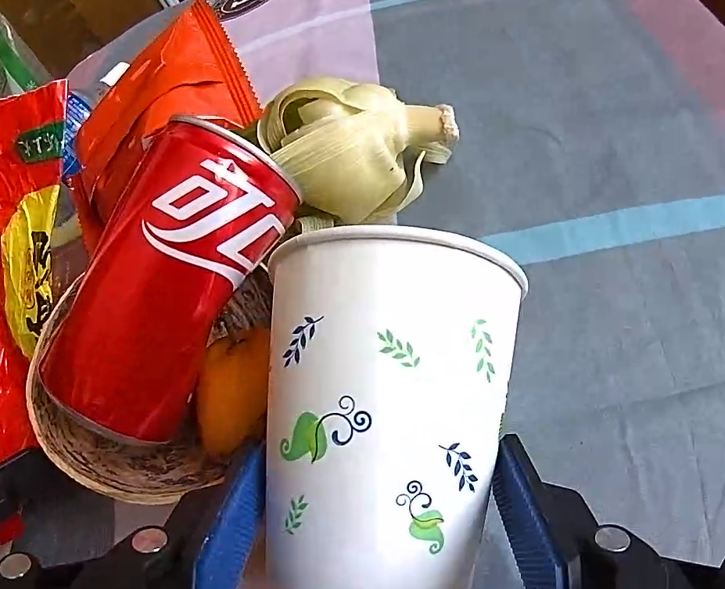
1. Which is at a greater distance from the camera, the corn husk at (x=357, y=152) or the paper cup at (x=390, y=418)? Return JSON.
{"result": "corn husk"}
2. whats closer to the camera the point at (x=309, y=420) or the point at (x=641, y=456)
Return JSON.
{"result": "point at (x=309, y=420)"}
3. Going by depth from the camera, is the point at (x=81, y=488) the nearer one relative to the point at (x=418, y=244)? Return JSON.
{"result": false}
4. I'm trying to figure out if the point at (x=654, y=94) or the point at (x=488, y=548) is closer to the camera. Which? Return JSON.
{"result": "point at (x=488, y=548)"}
5. distance from the corn husk at (x=357, y=152) to the paper cup at (x=390, y=418)? In cm, please. Return JSON.
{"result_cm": 9.2}
6. What's the length of the vector from the point at (x=488, y=548) to the point at (x=81, y=488)? In cm, please. Return JSON.
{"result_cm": 17.6}
7. What's the camera depth reading for the point at (x=215, y=59)? In cm, please. Return JSON.
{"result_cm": 16.3}
